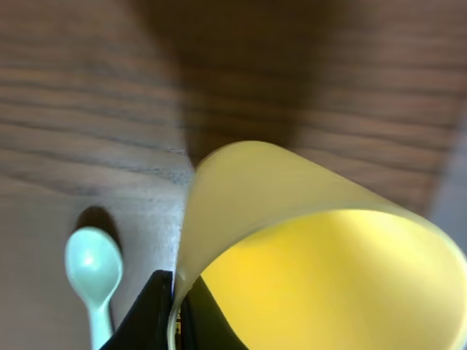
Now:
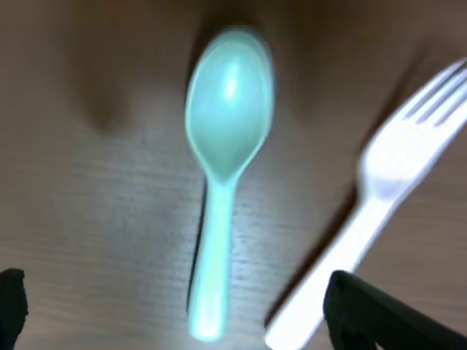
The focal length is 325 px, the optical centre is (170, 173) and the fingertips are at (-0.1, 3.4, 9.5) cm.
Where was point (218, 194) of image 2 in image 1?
[95, 316]
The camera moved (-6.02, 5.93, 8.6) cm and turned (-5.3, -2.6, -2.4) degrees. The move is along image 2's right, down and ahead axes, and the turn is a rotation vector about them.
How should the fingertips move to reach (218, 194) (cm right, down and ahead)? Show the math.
In image 1: (95, 316)
Lens distortion: small
Without the rotation = (95, 316) rotated by (5.3, 2.6, 2.4) degrees = (108, 277)
Parallax in x = 108 - 218 = -110 px
Pixels from centre = 108 - 170 = -62 px
Depth = (focal length * move right - pixels from centre * move ahead) / parallax = (325 * (-6.02) - (-62) * 8.6) / (-110) = (-1956.5 - (-533.2)) / (-110) = -1423.3 / (-110) = 12.9 cm
Right of the camera = (x - centre x) * depth / focal length = (218 - 170) * 12.9 / 325 = 1.9 cm
Down from the camera = (y - centre y) * depth / focal length = (194 - 173) * 12.9 / 325 = 0.8 cm
Offset = (right, down, depth) - fingertips = (1.9, 0.8, 12.9) - (-0.1, 3.4, 9.5) = (2.0, -2.6, 3.4) cm
Between the fingers? no
